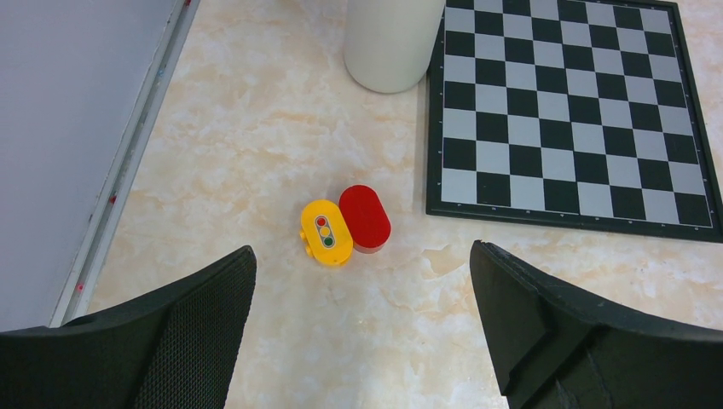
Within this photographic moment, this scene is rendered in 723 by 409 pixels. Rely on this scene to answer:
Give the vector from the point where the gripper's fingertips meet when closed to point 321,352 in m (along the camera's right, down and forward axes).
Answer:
(-0.043, 0.117, 0.188)

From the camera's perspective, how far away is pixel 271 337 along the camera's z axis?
0.339 metres

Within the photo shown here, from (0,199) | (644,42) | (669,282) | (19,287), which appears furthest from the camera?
(644,42)

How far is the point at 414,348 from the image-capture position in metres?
0.343

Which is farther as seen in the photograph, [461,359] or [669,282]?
[669,282]

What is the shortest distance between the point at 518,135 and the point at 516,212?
8.7 centimetres

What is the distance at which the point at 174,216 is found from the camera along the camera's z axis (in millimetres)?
367

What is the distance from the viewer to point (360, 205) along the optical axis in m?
0.350

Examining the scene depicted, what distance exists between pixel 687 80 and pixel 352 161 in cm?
41.1

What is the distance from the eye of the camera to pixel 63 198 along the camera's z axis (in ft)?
1.164

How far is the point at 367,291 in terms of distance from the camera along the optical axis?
35.7 cm

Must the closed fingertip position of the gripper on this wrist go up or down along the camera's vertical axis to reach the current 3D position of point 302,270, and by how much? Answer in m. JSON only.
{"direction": "down", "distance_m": 0.045}

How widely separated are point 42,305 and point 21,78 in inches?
8.25

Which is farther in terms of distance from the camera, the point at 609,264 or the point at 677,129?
the point at 677,129

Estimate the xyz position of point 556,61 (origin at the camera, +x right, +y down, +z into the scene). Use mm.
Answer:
(221, -168, 429)

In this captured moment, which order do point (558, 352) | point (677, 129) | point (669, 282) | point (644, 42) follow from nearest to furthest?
point (558, 352), point (669, 282), point (677, 129), point (644, 42)

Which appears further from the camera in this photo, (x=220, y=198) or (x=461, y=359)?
(x=220, y=198)

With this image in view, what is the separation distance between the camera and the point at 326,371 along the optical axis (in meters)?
0.333

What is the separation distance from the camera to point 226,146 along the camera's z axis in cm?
39.3

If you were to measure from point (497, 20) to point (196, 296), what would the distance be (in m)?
0.470

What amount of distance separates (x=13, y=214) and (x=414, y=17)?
382 millimetres

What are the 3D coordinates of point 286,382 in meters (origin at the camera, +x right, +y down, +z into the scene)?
(-0.073, 0.159, 0.328)

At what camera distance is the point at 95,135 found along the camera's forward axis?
383mm

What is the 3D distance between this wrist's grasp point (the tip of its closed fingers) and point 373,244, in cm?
19.2

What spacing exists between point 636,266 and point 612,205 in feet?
0.227

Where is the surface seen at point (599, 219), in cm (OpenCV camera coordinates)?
(23.7, 1.5, 37.3)

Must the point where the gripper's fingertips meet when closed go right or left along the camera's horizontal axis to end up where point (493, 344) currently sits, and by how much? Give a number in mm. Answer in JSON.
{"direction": "right", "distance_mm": 43}
